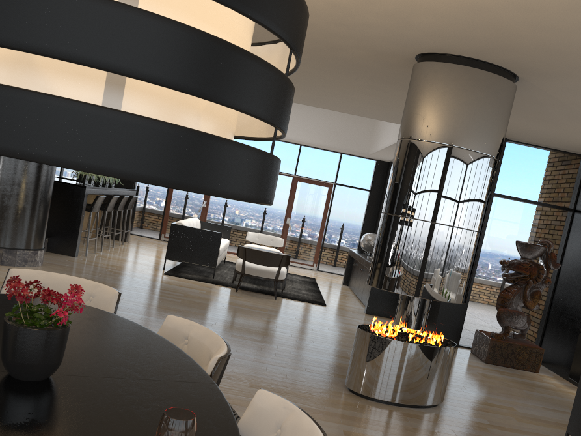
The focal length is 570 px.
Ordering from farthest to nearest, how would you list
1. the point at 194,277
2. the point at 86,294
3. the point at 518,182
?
the point at 194,277 → the point at 518,182 → the point at 86,294

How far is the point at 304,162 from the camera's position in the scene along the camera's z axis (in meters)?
13.2

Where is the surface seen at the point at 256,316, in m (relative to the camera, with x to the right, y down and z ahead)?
(-0.42, 1.19, 6.87)

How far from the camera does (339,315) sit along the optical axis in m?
8.07

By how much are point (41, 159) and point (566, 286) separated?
7710 millimetres

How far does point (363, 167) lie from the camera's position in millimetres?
13207

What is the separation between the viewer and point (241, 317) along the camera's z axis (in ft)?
21.7

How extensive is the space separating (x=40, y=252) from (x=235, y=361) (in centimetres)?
373

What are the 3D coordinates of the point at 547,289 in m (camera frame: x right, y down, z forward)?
(3.38, 0.94, 7.56)

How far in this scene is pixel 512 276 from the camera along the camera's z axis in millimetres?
6962

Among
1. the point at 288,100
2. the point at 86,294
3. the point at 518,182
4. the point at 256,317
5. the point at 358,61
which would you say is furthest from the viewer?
the point at 518,182

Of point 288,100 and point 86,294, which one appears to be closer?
point 288,100

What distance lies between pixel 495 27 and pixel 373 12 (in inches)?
30.2

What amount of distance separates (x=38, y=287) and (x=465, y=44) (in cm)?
343

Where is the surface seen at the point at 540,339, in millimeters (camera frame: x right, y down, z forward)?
(3300, 1595, 7521)

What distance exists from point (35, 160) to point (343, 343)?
6.07 meters

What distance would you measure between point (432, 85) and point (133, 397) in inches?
139

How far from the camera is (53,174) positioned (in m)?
7.28

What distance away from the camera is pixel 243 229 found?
49.2 ft

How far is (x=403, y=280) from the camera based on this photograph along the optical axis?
176 inches

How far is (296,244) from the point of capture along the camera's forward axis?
13134mm

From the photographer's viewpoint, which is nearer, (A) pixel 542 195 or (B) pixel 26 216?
(B) pixel 26 216
